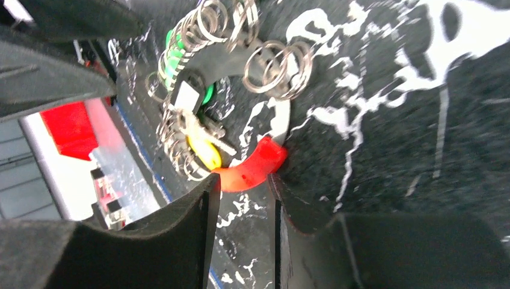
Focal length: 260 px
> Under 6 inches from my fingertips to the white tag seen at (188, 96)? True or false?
True
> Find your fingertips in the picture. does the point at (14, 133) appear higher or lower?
Higher
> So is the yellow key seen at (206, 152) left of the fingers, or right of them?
left
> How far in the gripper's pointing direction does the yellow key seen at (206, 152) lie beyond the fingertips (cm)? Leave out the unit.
4.1
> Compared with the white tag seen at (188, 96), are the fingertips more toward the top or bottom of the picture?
Bottom
